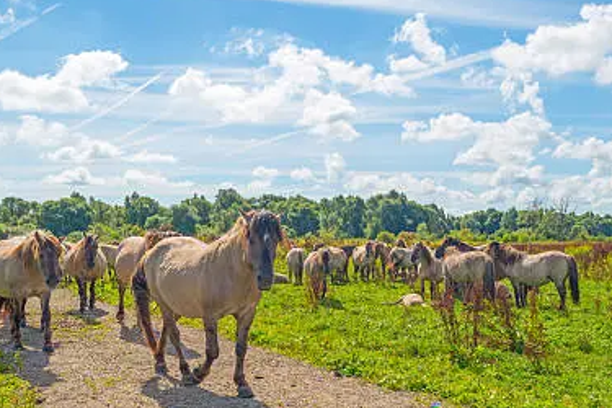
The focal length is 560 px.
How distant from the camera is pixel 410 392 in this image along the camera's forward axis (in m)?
8.49

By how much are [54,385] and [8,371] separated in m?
1.33

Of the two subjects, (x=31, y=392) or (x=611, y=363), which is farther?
(x=611, y=363)

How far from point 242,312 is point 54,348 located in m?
4.94

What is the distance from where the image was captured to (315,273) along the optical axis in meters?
20.9

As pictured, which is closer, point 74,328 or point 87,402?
point 87,402

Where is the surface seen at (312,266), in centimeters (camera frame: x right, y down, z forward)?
(28, 243, 2122)

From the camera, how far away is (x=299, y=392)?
843 cm

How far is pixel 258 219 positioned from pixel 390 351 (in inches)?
199

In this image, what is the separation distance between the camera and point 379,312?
626 inches

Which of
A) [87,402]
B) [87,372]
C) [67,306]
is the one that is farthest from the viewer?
[67,306]

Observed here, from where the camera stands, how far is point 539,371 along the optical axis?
374 inches

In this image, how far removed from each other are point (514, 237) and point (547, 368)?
50.1 meters

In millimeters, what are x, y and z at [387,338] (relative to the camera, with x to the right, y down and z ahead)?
(1830, 3027, 12136)

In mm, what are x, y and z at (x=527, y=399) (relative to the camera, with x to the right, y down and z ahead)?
(3326, 2928, 7814)

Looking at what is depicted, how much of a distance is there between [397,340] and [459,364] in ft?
6.90

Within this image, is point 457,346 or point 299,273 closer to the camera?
point 457,346

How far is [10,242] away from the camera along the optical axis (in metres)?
13.4

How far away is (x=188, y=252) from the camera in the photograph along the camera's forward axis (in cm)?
911

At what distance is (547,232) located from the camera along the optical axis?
228ft

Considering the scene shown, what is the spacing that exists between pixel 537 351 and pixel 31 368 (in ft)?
29.8

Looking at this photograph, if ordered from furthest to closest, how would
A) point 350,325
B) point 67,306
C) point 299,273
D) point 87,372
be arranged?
point 299,273 → point 67,306 → point 350,325 → point 87,372
